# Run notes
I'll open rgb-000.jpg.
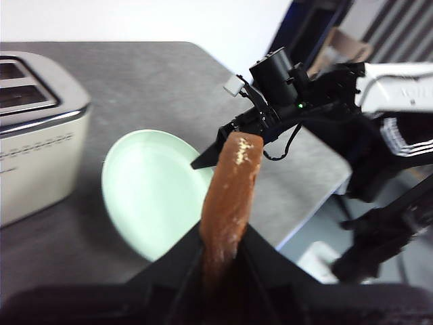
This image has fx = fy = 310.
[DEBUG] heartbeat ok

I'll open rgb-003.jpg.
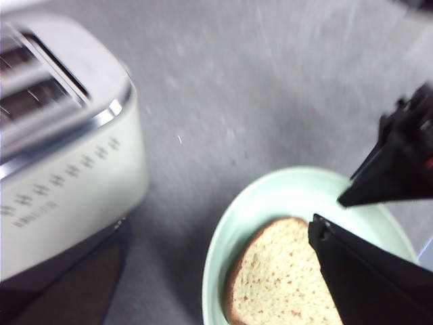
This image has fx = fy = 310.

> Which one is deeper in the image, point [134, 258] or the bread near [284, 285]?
point [134, 258]
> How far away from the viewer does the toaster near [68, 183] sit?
256 mm
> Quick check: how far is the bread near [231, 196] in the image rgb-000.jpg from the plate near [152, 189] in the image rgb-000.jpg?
383 mm
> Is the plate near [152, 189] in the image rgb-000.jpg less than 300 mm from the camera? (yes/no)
no
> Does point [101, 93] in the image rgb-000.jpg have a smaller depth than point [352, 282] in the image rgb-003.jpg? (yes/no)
no
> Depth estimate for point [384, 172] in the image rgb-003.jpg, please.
250 mm
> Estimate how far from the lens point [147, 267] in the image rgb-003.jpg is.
355 mm
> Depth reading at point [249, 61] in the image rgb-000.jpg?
1702 mm
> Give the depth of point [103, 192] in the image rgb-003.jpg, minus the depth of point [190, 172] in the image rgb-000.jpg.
-208 mm
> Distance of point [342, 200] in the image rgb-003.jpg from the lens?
288 mm
